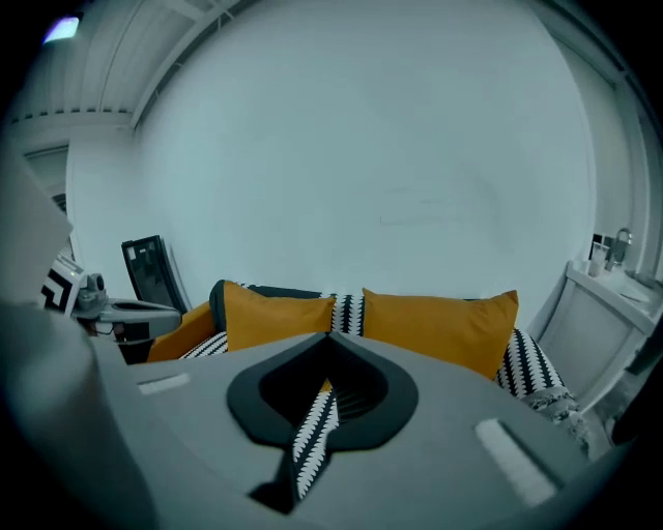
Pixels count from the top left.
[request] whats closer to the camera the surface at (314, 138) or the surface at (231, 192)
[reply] the surface at (314, 138)
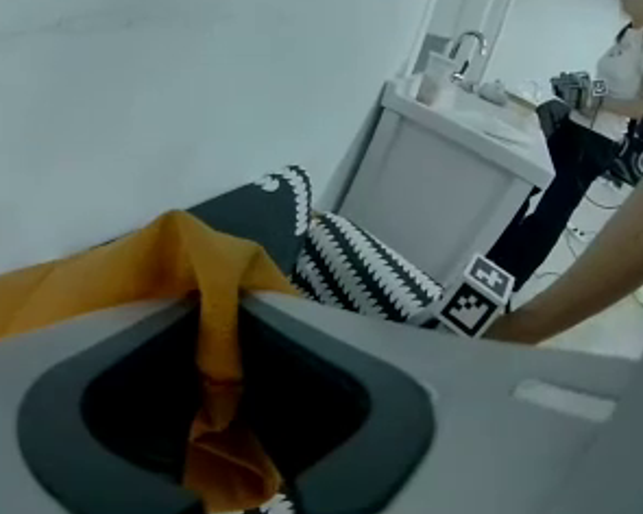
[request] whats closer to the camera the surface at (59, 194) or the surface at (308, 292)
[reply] the surface at (59, 194)
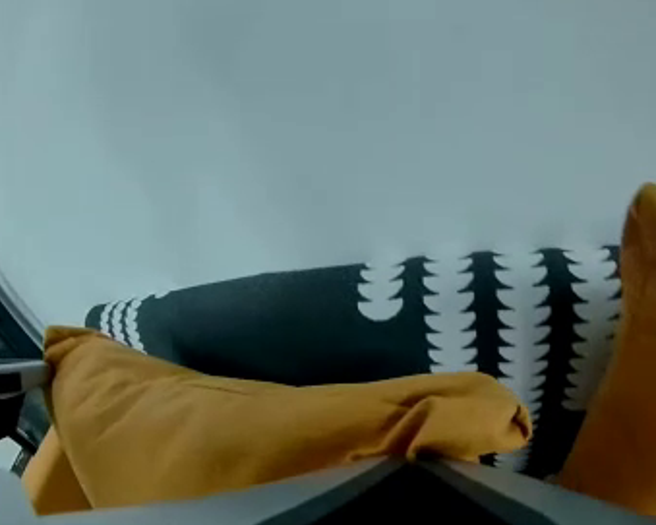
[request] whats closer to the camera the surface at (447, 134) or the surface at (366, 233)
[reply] the surface at (447, 134)
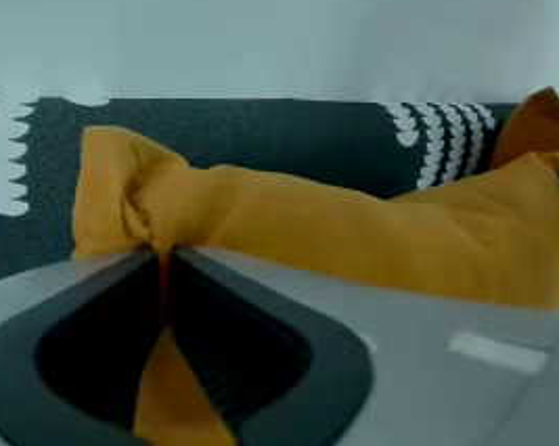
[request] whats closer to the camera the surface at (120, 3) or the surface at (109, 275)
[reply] the surface at (109, 275)
